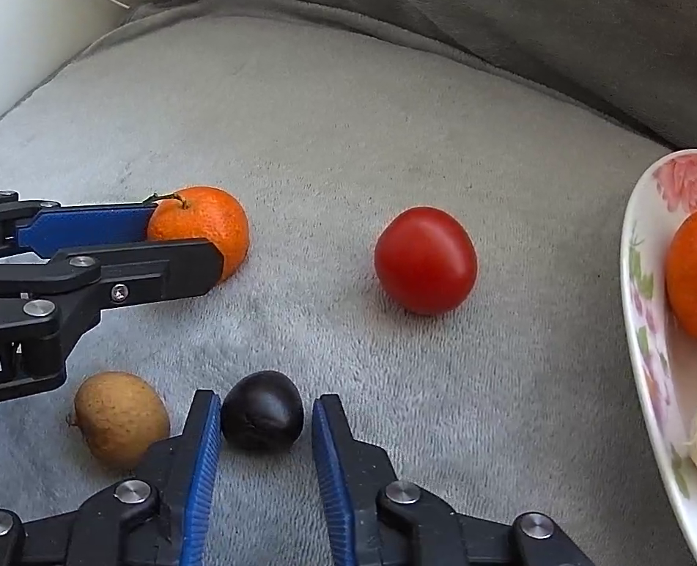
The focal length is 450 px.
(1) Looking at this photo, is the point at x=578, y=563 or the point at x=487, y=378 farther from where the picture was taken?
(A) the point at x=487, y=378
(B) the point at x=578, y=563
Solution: A
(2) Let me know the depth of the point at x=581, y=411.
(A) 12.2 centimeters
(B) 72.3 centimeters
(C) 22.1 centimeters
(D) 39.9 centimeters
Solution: A
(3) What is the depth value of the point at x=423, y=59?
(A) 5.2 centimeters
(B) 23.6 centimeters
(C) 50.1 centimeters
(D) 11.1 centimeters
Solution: B
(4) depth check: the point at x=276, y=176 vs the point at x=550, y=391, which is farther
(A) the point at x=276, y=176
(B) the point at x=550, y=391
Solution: A
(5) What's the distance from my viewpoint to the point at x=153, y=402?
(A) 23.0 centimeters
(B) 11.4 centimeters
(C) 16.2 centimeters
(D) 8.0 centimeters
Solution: B
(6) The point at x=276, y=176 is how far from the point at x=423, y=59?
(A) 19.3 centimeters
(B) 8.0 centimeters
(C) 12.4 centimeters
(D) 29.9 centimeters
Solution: C
